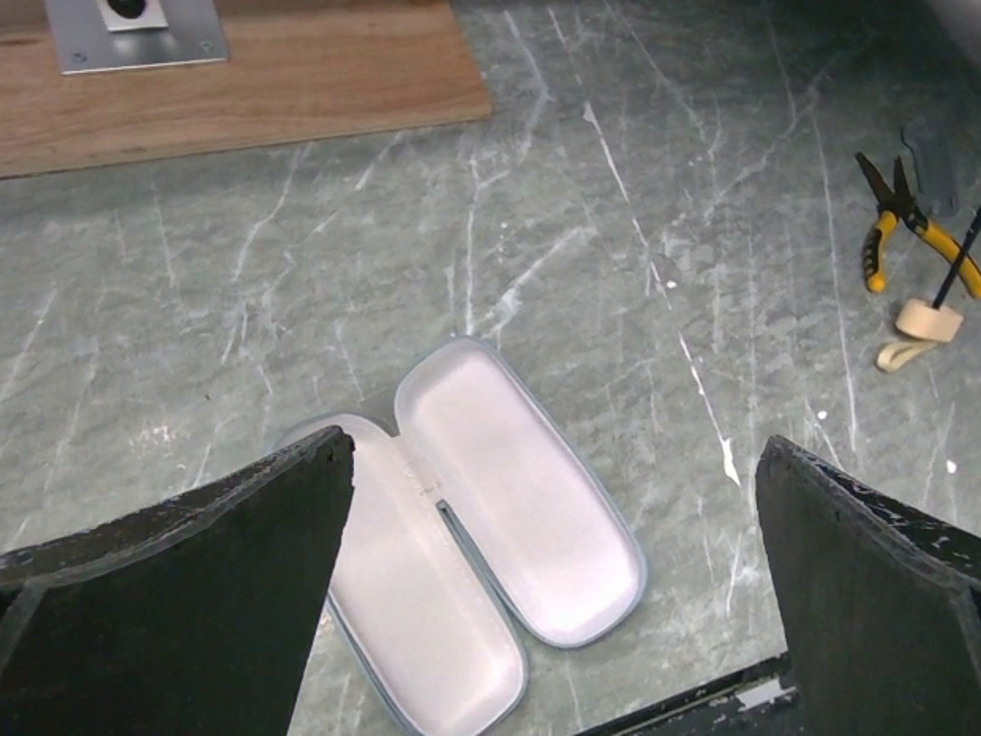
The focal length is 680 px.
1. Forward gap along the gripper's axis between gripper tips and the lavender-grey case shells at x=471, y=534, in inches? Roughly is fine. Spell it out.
three inches
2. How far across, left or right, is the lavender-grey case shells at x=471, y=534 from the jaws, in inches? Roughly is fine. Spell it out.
left two inches
